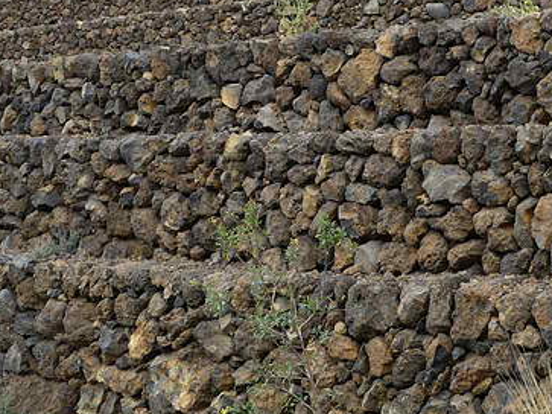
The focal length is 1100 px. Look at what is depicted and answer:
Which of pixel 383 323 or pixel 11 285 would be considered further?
pixel 11 285

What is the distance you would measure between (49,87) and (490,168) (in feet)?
14.3

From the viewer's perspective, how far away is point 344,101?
7.06 metres

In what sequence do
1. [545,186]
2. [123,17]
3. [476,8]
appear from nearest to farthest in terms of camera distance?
[545,186], [476,8], [123,17]

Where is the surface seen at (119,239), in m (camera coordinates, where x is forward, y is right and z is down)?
(8.01, -1.11, 0.24)

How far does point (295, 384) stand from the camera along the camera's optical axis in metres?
6.36

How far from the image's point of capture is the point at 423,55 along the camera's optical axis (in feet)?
21.9

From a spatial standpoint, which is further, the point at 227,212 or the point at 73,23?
the point at 73,23

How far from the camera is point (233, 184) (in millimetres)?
7267

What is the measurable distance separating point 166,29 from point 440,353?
7.97 m

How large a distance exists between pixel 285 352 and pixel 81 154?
2.78m

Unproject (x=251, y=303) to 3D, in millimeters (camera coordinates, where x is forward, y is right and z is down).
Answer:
(6639, -142, 580)

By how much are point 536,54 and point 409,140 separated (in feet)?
2.82

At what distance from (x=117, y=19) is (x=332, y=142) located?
7.43 m

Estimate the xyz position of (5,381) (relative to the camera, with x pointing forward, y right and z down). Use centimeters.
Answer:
(812, -194, 126)

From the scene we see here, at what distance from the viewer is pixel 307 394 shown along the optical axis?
626cm

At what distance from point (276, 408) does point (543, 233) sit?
1.89 m

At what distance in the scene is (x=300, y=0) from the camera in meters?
11.3

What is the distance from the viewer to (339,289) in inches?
245

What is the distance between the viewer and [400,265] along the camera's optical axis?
6.28m

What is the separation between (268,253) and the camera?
6.95m

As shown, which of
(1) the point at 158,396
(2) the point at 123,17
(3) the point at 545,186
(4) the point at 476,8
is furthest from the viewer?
(2) the point at 123,17
